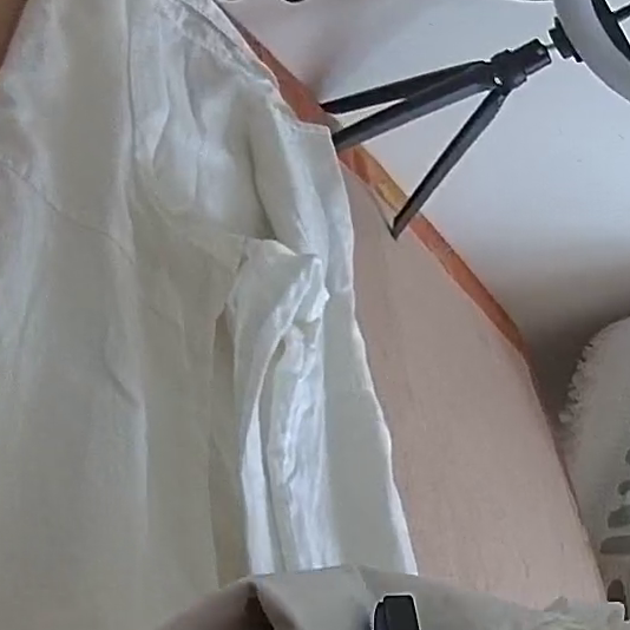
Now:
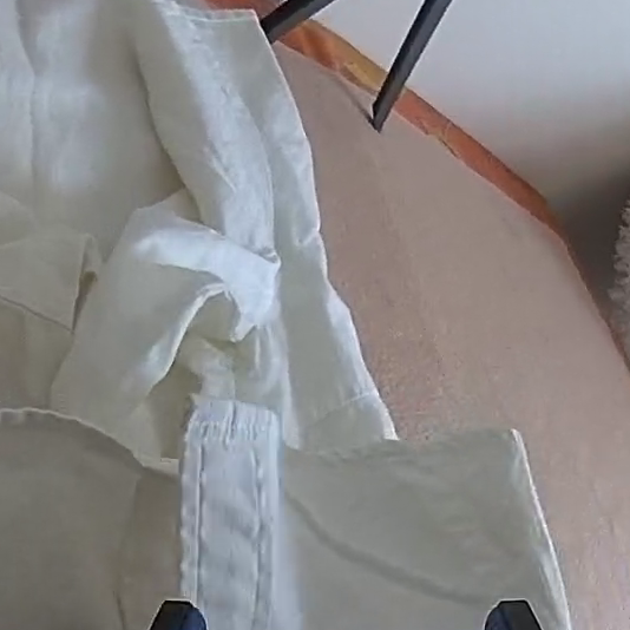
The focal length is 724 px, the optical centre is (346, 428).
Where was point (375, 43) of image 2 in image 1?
[402, 171]
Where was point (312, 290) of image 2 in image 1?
[343, 319]
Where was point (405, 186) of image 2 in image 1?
[407, 284]
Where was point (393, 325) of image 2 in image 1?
[386, 368]
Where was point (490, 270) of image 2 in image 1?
[460, 362]
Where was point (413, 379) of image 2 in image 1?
[395, 406]
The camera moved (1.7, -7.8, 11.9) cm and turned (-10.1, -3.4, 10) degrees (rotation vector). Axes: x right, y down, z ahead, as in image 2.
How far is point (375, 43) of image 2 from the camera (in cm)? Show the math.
In image 1: (402, 171)
Lens distortion: too large to triangulate
Depth ~ 53.6 cm
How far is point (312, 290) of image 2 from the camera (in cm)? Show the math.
In image 1: (343, 319)
Lens distortion: small
Without the rotation = (343, 319) rotated by (10.1, 3.4, -10) degrees = (355, 182)
Shift in y = 182 - 290 = -108 px
Pixels from centre = 182 - 428 = -246 px
Depth = (focal length * move down - pixels from centre * move ahead) / shift = (724 * (-7.8) - (-246) * 11.9) / (-108) = (-5647.2 - (-2927.4)) / (-108) = -2719.8 / (-108) = 25.2 cm
